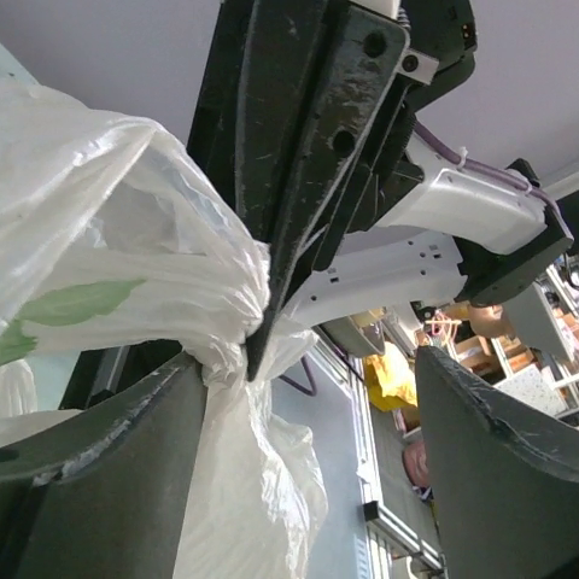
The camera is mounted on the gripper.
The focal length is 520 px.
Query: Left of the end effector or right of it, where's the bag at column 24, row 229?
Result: left
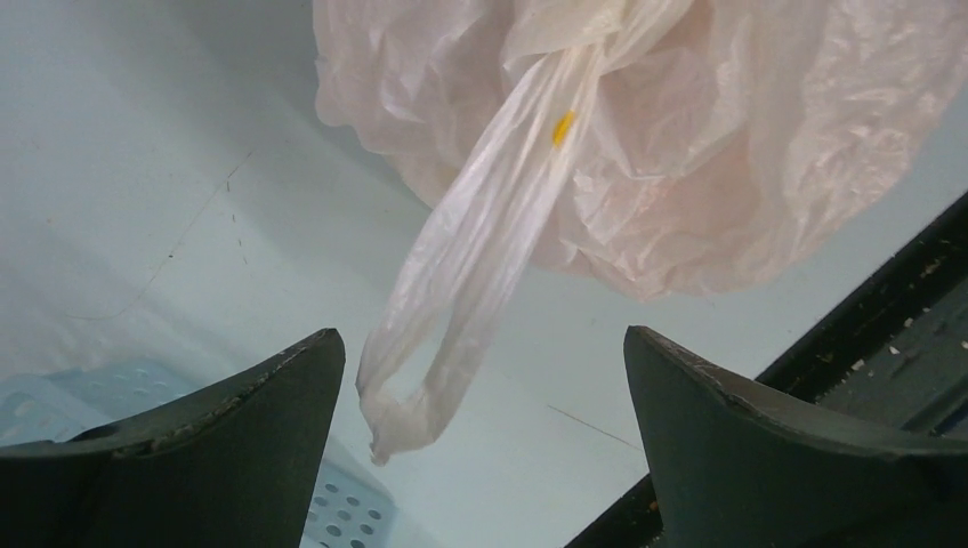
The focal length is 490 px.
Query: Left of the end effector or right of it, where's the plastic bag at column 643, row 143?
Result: right
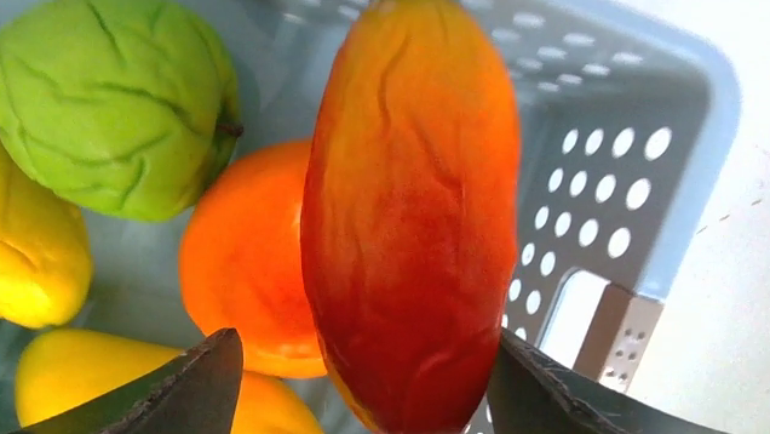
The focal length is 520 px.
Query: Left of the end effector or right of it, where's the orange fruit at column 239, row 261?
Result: left
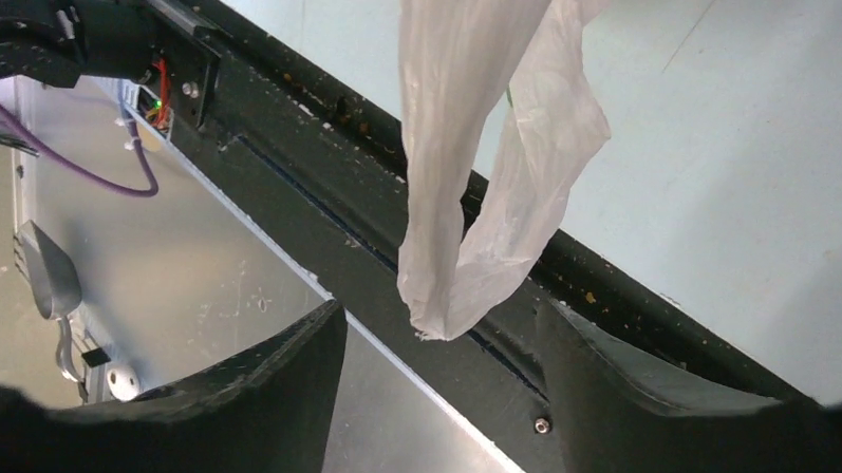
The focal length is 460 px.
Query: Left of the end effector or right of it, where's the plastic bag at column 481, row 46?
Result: right
